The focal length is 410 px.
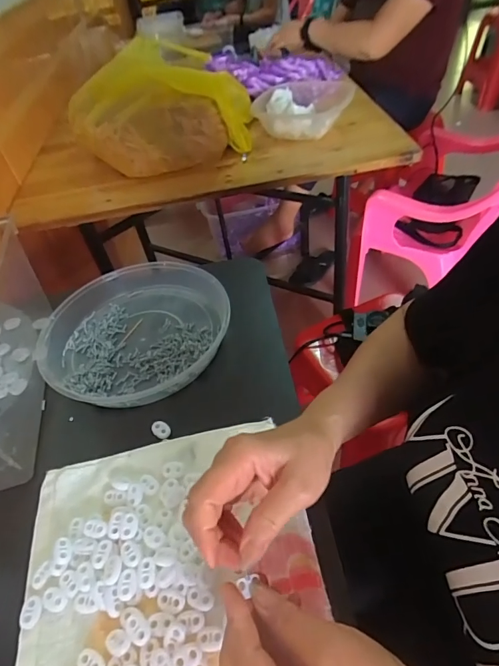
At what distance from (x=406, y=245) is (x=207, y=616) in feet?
4.180

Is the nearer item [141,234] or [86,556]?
[86,556]

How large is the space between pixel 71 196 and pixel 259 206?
996 millimetres

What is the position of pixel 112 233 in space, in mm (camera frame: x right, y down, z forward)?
(-380, -276, 1148)

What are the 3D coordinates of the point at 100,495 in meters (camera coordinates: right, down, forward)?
(-0.142, 0.154, 0.393)

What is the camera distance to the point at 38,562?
35.9 centimetres

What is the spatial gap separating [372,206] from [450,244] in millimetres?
309

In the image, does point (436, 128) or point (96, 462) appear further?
point (436, 128)

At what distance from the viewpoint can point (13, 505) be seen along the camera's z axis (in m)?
0.434

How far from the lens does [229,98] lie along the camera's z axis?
0.902 m

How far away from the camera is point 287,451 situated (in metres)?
0.285

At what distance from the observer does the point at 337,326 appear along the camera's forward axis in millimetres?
906

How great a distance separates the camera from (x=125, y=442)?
1.421 feet

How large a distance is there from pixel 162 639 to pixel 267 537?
0.420 feet

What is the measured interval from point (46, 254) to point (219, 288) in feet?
3.412

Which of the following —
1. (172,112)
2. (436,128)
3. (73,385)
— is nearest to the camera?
(73,385)

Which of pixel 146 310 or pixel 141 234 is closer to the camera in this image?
pixel 146 310

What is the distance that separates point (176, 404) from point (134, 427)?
5.4 centimetres

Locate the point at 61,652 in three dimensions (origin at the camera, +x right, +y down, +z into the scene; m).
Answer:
(-0.142, 0.242, 0.313)

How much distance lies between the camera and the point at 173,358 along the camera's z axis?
504 mm

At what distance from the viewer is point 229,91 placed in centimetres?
90.2

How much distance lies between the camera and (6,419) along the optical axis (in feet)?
1.553

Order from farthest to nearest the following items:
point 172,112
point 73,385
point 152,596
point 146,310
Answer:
point 172,112
point 146,310
point 73,385
point 152,596
